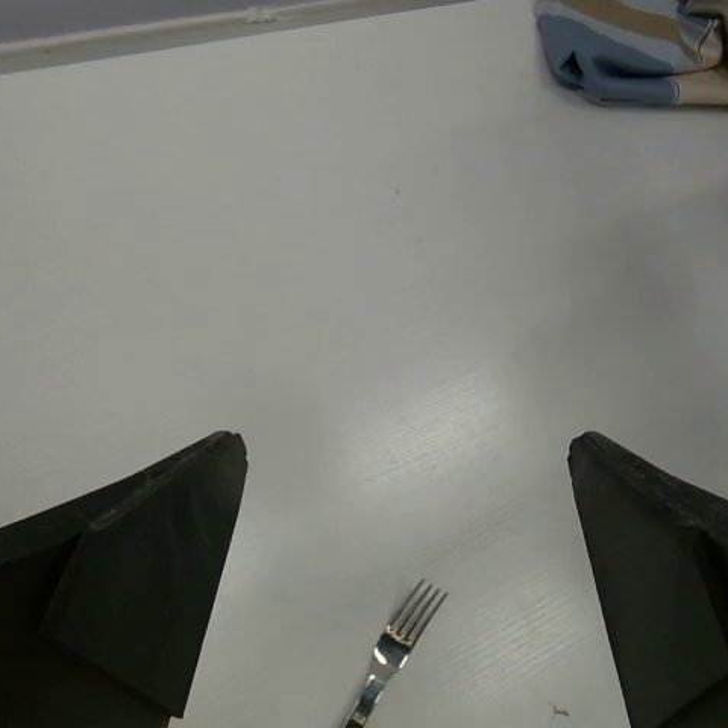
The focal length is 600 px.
**I need the distance from the fingertips to the fork. (Unit: centimeters) Round it.**
That's about 31 cm.

